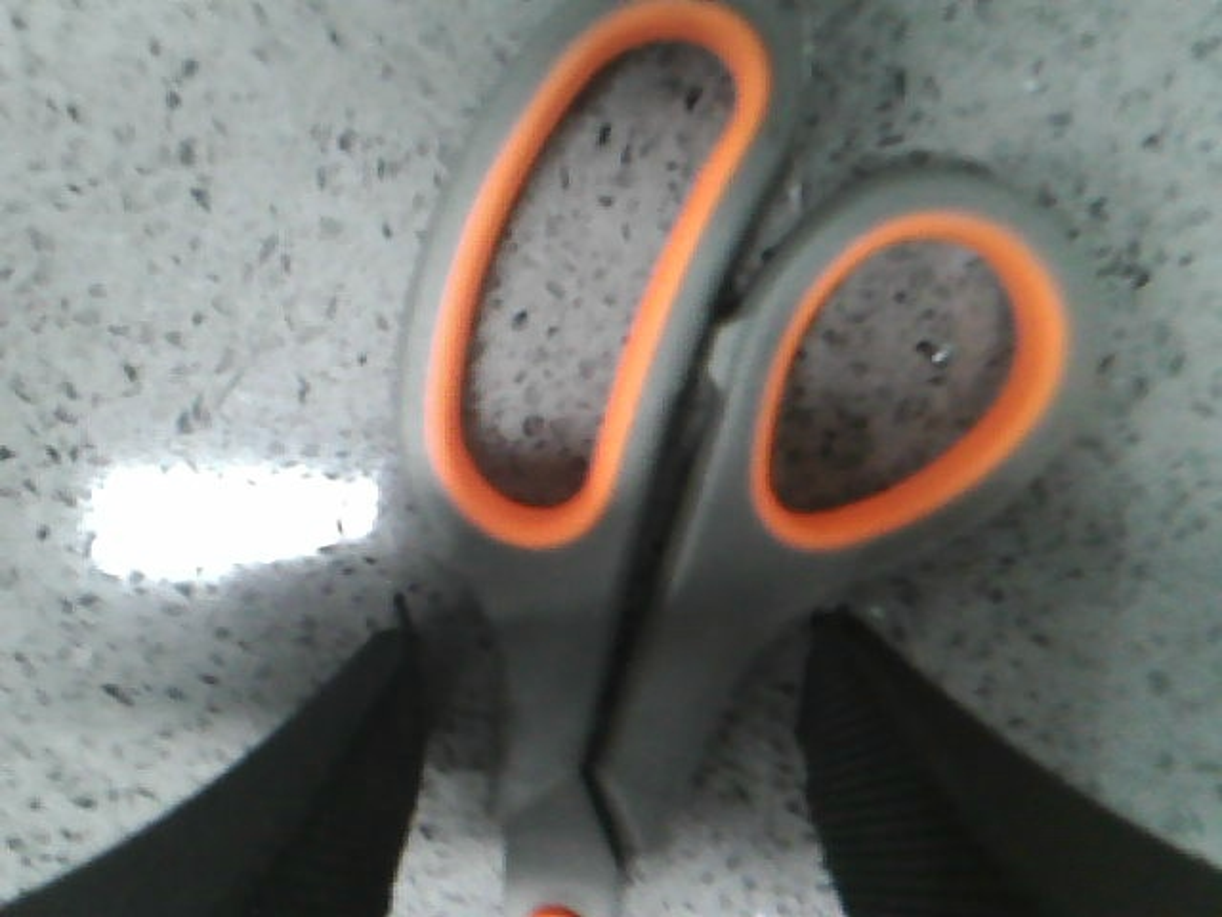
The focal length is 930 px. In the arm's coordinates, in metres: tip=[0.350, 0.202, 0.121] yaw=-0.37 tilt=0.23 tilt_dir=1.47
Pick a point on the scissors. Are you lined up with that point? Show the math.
Scissors: at (604, 736)
Going straight down, the gripper lands at: (623, 692)
Gap right in the image: about -0.002 m
Gap up in the image: about -0.005 m
Image right, in the arm's axes = (cos(yaw), sin(yaw)) = (cos(-0.37), sin(-0.37)) = (0.932, -0.362)
Image up, in the arm's axes = (-sin(yaw), cos(yaw)) = (0.362, 0.932)
Move = gap right * image right + gap up * image up = -0.002 * (0.932, -0.362) + (-0.005) * (0.362, 0.932) = (-0.004, -0.004) m
New position = tip + move = (0.350, 0.202) + (-0.004, -0.004) = (0.346, 0.198) m
Distance to move = sqrt((-0.004)^2 + (-0.004)^2) = 0.006 m
Lined up (within 0.02 m)? 0.006 < 0.02, so yes
